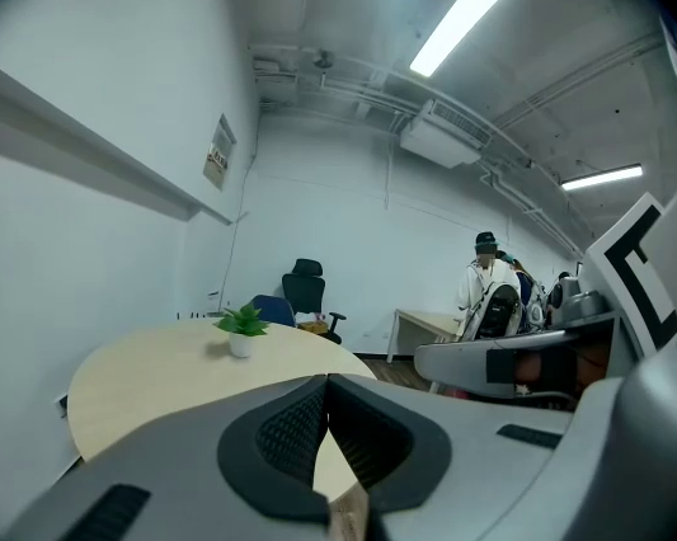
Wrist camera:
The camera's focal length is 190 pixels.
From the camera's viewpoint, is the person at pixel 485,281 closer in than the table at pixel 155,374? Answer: no
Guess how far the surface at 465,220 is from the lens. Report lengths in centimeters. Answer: 265.0 cm
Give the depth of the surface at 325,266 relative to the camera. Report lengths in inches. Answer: 85.1 in
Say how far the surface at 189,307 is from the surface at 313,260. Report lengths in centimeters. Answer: 127.5 cm
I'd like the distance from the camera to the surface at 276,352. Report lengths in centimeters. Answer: 67.7 cm
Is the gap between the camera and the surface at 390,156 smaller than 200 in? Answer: yes
